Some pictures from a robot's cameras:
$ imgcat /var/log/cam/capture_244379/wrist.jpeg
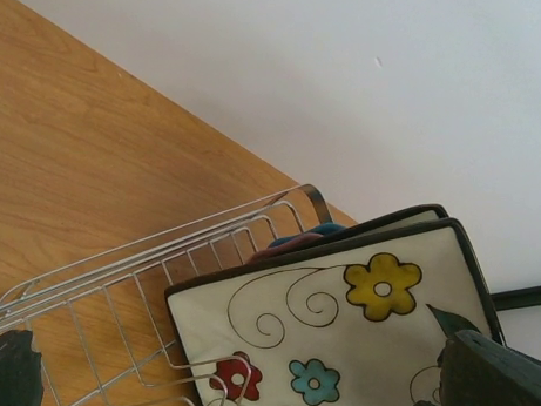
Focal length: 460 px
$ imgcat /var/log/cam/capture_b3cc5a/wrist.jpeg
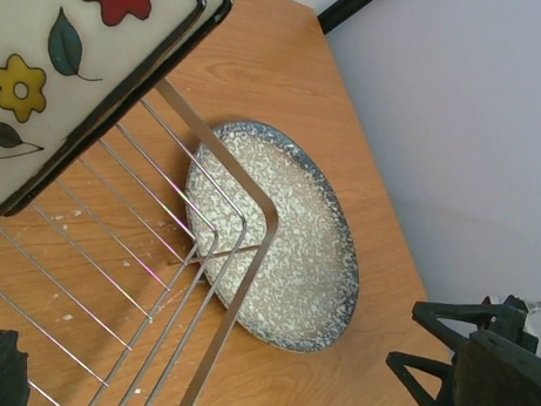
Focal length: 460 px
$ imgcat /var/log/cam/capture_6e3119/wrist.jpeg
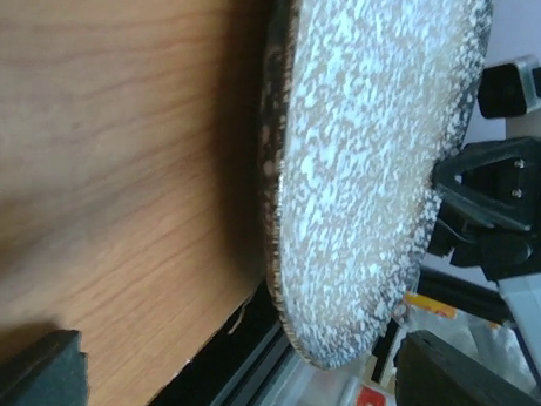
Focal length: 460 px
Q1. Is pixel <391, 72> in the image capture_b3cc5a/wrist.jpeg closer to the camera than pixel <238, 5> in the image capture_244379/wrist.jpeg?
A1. No

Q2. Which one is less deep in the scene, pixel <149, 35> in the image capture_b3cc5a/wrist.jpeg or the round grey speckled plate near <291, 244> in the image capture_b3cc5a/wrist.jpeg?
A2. pixel <149, 35> in the image capture_b3cc5a/wrist.jpeg

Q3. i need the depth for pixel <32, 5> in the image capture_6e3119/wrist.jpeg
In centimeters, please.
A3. 6.6

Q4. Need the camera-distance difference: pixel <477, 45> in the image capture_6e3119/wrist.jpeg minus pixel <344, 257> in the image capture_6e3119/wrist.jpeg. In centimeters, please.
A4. 8.3

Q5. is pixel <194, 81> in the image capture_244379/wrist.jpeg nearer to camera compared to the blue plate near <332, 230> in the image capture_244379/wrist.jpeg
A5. No

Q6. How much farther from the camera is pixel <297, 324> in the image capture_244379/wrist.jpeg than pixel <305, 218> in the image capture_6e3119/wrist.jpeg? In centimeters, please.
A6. 14.3

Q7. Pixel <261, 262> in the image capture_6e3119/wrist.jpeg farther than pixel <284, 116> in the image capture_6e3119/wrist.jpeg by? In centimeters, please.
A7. 8.6

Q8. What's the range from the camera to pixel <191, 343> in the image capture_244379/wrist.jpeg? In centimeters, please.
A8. 34.5

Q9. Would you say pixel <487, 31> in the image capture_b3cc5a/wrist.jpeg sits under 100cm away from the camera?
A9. Yes

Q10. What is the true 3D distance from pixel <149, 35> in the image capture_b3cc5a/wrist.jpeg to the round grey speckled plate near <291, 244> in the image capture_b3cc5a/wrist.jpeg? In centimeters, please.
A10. 36.9

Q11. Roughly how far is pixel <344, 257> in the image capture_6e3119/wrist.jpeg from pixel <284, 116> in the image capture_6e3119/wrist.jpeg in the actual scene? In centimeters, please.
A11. 13.1

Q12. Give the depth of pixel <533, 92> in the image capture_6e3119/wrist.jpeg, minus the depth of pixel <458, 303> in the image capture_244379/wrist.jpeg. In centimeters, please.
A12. 5.2

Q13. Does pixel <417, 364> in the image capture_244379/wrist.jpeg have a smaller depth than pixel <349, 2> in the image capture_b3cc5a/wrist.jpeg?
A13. Yes

